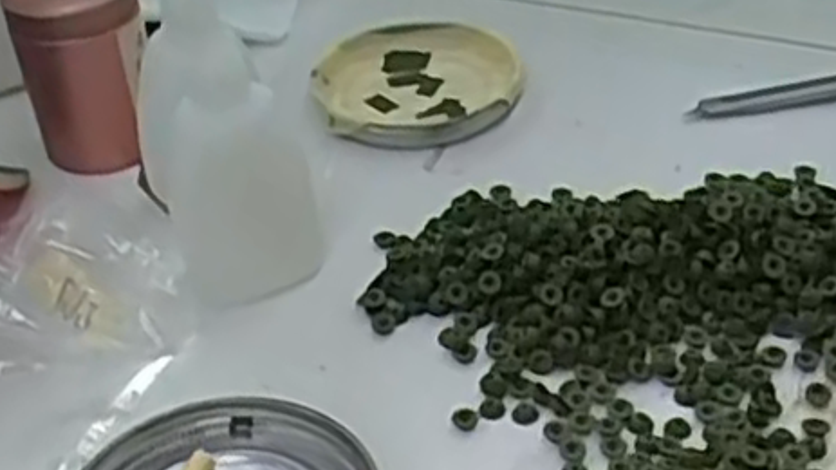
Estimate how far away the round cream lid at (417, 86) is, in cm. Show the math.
Endpoints: (310, 84), (523, 84)
True size ≈ 8.3 cm
Size in pixels = 523 - 310 = 213 px
Focal length ≈ 1180 px
Distance = focal length × true size / size in pixels = 1180 × 8.3 / 213 = 46.0 cm
